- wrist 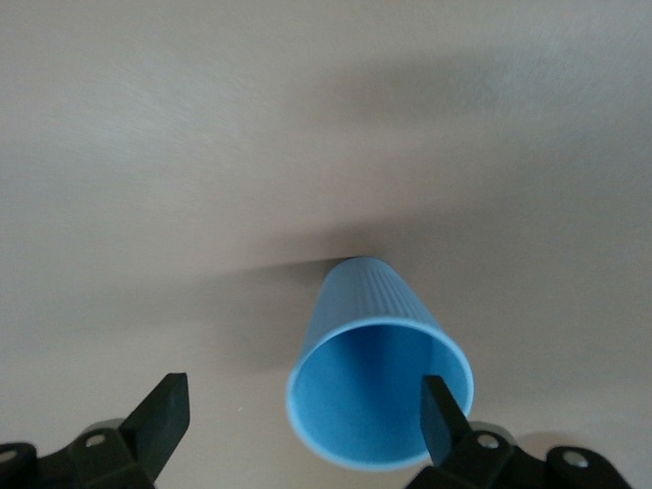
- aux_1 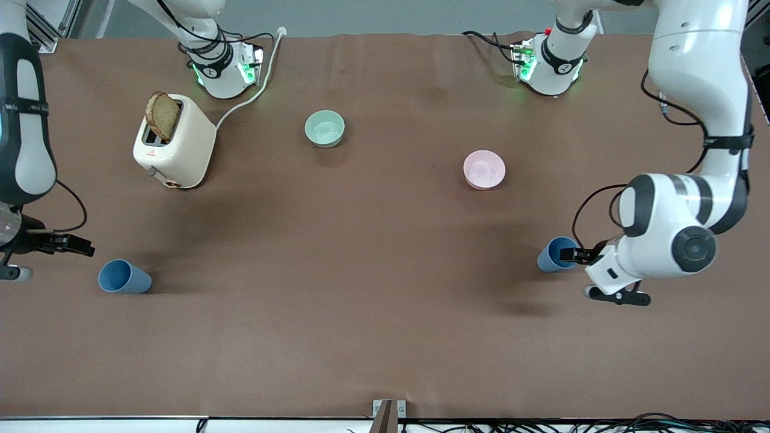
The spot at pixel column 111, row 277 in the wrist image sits 0.265 m from the camera.
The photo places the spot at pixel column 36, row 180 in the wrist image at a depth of 0.242 m.
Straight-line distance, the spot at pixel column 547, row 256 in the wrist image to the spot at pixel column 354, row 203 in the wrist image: 0.138 m.
